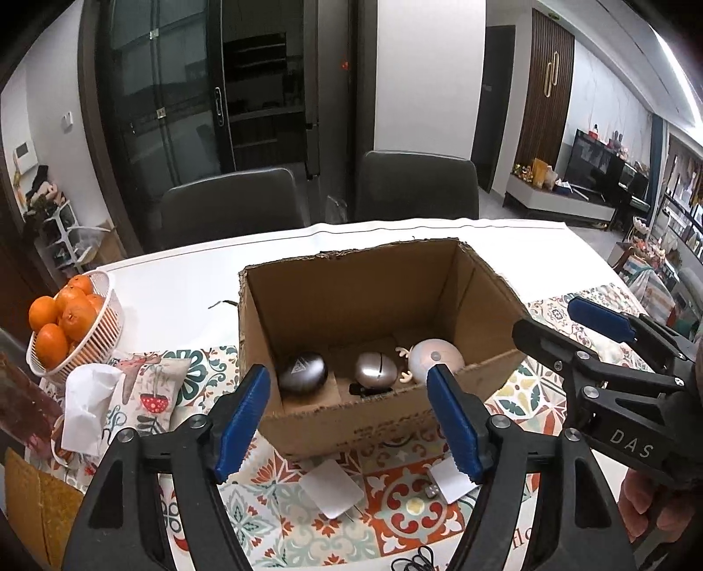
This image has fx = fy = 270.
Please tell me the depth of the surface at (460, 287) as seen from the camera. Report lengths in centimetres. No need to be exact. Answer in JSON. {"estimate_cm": 29}
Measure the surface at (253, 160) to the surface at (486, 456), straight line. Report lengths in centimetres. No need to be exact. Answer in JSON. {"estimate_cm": 339}
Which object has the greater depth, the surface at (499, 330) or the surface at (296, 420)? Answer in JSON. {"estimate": "surface at (499, 330)"}
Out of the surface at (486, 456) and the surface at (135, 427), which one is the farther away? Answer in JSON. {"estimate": "surface at (135, 427)"}
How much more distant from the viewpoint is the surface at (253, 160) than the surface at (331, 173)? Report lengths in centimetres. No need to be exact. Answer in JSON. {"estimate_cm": 125}
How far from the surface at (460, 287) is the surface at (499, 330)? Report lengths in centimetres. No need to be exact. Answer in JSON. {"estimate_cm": 7}
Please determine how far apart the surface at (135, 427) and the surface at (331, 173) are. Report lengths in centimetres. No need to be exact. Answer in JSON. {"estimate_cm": 159}
